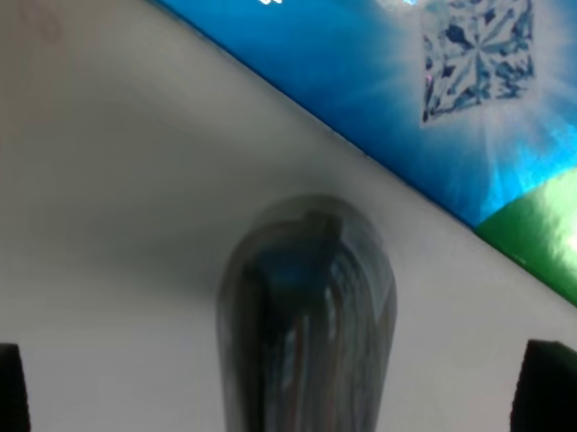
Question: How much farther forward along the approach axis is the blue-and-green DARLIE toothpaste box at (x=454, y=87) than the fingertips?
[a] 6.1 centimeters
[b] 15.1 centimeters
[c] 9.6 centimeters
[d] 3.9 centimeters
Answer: [d] 3.9 centimeters

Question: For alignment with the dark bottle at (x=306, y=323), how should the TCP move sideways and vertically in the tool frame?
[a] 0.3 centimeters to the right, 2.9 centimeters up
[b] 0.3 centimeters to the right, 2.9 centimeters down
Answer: [a] 0.3 centimeters to the right, 2.9 centimeters up

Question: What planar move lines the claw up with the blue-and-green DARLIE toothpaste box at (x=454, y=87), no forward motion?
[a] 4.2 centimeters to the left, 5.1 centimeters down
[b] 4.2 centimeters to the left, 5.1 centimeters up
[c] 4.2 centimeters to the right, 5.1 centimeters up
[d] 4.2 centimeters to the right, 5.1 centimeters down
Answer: [c] 4.2 centimeters to the right, 5.1 centimeters up

